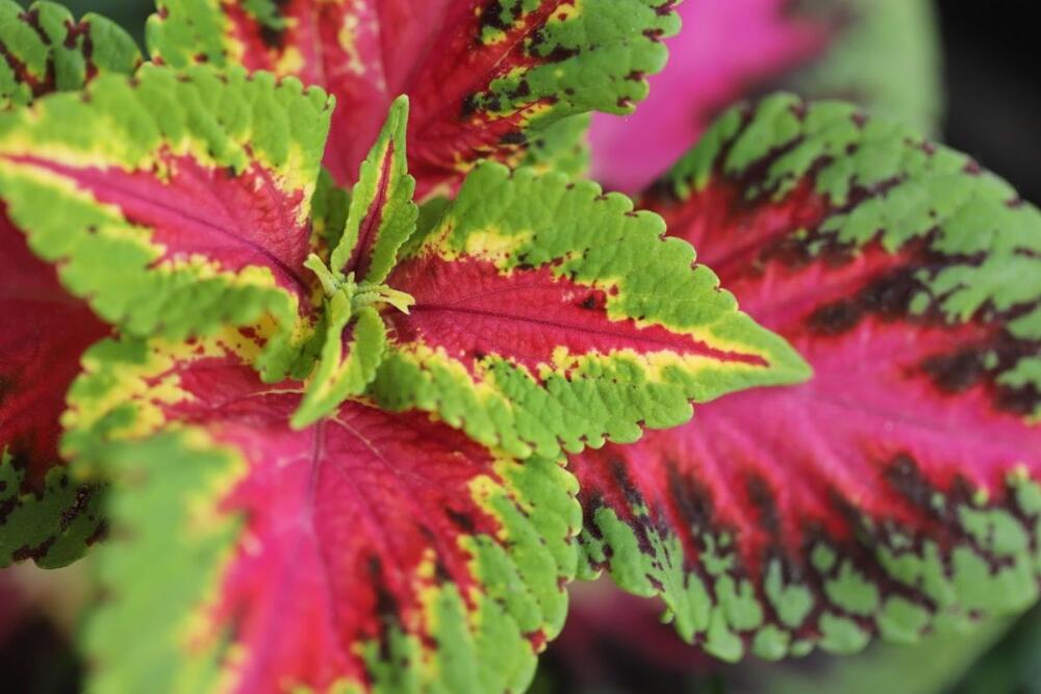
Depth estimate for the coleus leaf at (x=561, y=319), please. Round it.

0.18 metres

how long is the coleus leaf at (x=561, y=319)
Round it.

0.04 metres

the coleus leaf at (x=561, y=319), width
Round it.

0.03 metres

